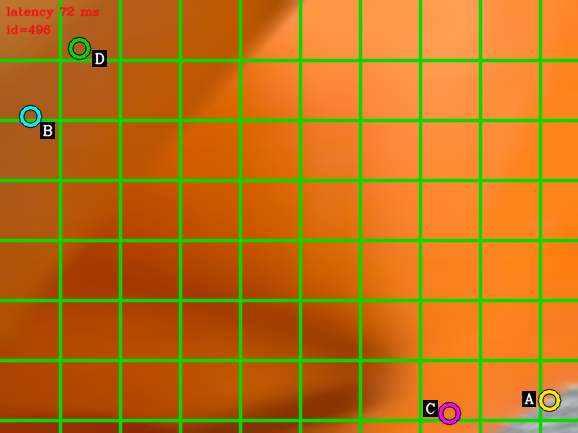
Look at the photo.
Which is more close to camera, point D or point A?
point D
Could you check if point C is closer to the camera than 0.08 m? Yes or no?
no
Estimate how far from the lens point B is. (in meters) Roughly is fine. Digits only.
0.09
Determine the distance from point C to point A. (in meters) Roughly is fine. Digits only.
0.04
